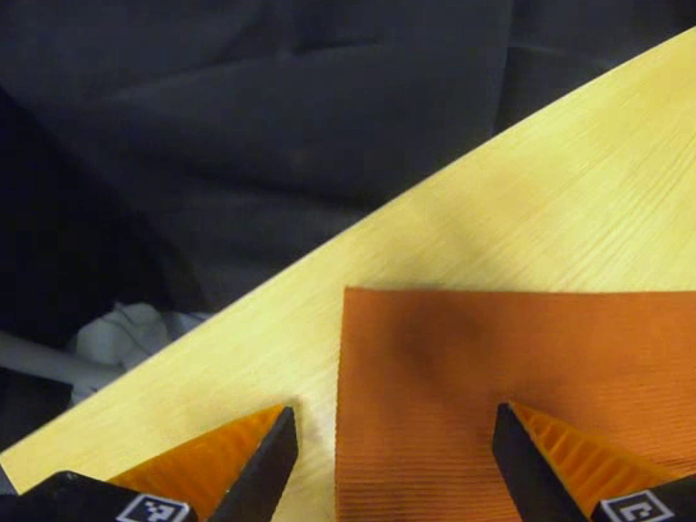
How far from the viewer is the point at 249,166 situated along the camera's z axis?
0.65m

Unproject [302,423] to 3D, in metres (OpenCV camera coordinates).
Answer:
(-0.018, 0.066, 0.137)

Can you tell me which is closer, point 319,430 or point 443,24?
point 319,430

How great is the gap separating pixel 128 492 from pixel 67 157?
744 millimetres

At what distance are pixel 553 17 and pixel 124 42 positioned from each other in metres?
0.52

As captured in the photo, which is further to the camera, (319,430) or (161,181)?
(161,181)

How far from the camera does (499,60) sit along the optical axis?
39.4 centimetres

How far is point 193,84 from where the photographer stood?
1.594ft

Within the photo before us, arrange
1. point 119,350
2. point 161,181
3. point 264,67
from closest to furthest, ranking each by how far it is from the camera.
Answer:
point 264,67 < point 161,181 < point 119,350

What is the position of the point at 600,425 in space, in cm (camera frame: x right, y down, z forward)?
(9.0, 7.0, 11.7)

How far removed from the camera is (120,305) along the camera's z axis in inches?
39.16

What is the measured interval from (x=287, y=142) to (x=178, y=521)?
594mm

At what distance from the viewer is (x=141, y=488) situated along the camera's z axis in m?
0.08

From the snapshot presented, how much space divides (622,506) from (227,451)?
106 millimetres

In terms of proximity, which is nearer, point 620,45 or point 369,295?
point 369,295

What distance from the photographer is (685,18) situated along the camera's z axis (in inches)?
9.41

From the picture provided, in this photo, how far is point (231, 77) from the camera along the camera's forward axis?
0.48 metres

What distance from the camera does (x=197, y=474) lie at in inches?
3.65

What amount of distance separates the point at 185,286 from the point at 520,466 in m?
1.07

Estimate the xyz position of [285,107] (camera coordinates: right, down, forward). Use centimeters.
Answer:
(-9.2, -24.0, 52.8)

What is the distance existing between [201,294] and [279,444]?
1.04 meters

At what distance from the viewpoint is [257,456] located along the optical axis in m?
0.10

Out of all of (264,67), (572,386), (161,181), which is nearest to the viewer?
(572,386)
